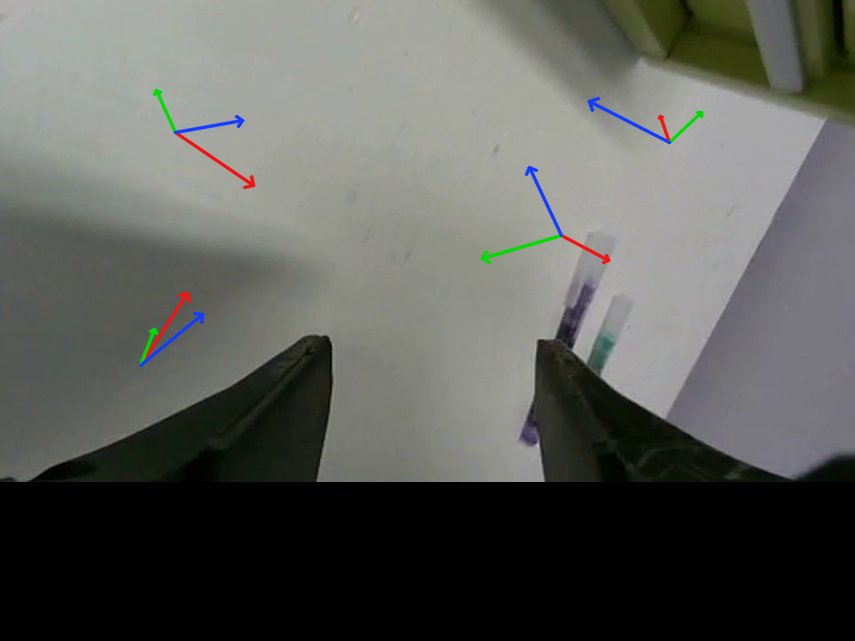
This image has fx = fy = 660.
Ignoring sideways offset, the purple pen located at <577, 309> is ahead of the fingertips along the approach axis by 13.6 cm.
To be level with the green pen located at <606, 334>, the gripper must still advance 16.4 cm.
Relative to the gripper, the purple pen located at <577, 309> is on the right.
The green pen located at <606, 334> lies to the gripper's right.
